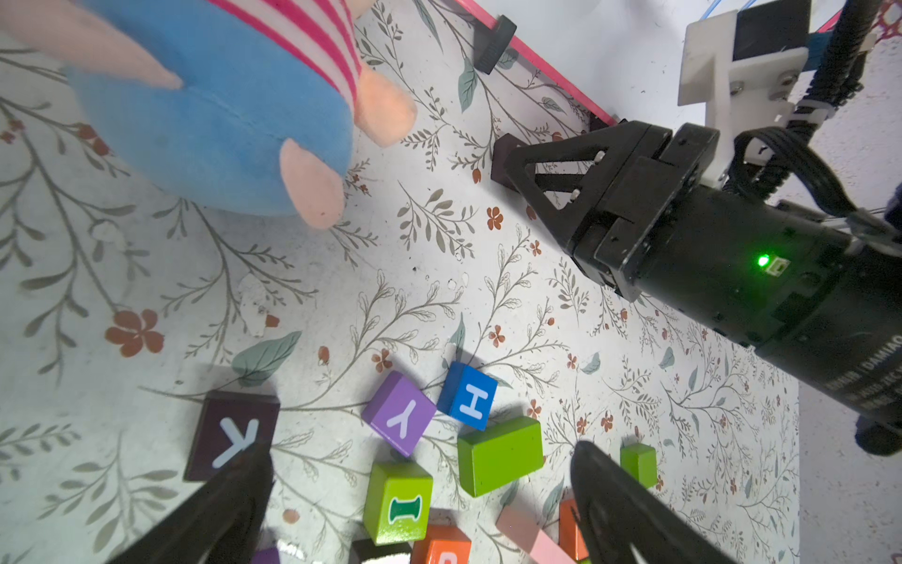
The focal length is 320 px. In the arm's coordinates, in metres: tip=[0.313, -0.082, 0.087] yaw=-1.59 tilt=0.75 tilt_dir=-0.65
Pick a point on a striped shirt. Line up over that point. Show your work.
Striped shirt: at (308, 26)
Going straight down, the gripper lands at: (354, 398)
Offset right in the picture ≈ -0.037 m
Offset up in the picture ≈ 0.128 m
Picture right, in the arm's axes = (cos(yaw), sin(yaw)) = (cos(-1.59), sin(-1.59)) = (-0.019, -1.000)
Picture up, in the arm's axes = (-sin(yaw), cos(yaw)) = (1.000, -0.019)
Move = offset right · picture right + offset up · picture up = -0.037 · (-0.019, -1.000) + 0.128 · (1.000, -0.019) = (0.129, 0.035) m
Target = tip + move = (0.313, -0.082) + (0.129, 0.035) = (0.442, -0.047) m
Length of the move = √(0.129² + 0.035²) = 0.134 m
Lined up already (within 0.02 m)? 0.134 ≥ 0.02, so no
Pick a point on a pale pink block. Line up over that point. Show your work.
Pale pink block: at (515, 523)
Going straight down, the gripper lands at: (354, 398)
Offset right in the picture ≈ 0.102 m
Offset up in the picture ≈ -0.081 m
Picture right, in the arm's axes = (cos(yaw), sin(yaw)) = (cos(-1.59), sin(-1.59)) = (-0.019, -1.000)
Picture up, in the arm's axes = (-sin(yaw), cos(yaw)) = (1.000, -0.019)
Move = offset right · picture right + offset up · picture up = 0.102 · (-0.019, -1.000) + (-0.081) · (1.000, -0.019) = (-0.083, -0.100) m
Target = tip + move = (0.313, -0.082) + (-0.083, -0.100) = (0.230, -0.182) m
Length of the move = √((-0.083)² + (-0.100)²) = 0.130 m
Lined up already (within 0.02 m)? 0.130 ≥ 0.02, so no
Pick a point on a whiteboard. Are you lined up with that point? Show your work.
Whiteboard: at (612, 43)
Going straight down, the gripper lands at: (354, 398)
Offset right in the picture ≈ 0.174 m
Offset up in the picture ≈ 0.229 m
Picture right, in the arm's axes = (cos(yaw), sin(yaw)) = (cos(-1.59), sin(-1.59)) = (-0.019, -1.000)
Picture up, in the arm's axes = (-sin(yaw), cos(yaw)) = (1.000, -0.019)
Move = offset right · picture right + offset up · picture up = 0.174 · (-0.019, -1.000) + 0.229 · (1.000, -0.019) = (0.226, -0.178) m
Target = tip + move = (0.313, -0.082) + (0.226, -0.178) = (0.539, -0.260) m
Length of the move = √(0.226² + (-0.178)²) = 0.288 m
Lined up (within 0.02 m)? 0.288 ≥ 0.02, so no
